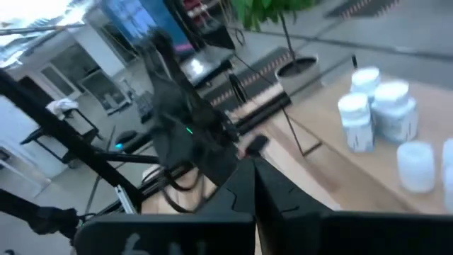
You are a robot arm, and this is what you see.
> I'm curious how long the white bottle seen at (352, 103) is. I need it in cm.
9.4cm
